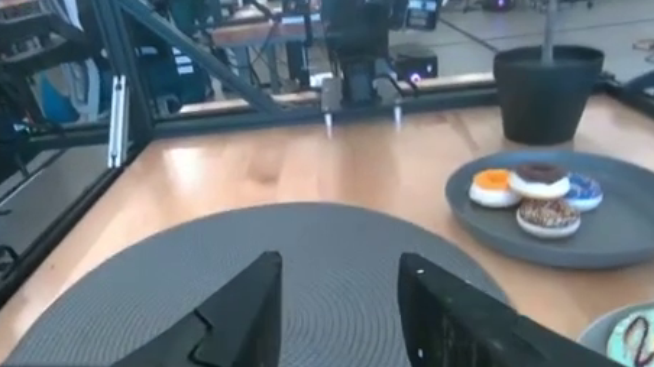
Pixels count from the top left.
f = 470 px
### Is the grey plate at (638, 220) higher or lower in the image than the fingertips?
higher

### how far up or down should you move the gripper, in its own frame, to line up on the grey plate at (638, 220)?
down: 3.8 inches

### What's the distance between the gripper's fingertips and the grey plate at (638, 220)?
~15.7 inches

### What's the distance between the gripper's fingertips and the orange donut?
~15.3 inches

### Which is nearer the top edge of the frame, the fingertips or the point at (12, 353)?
the fingertips

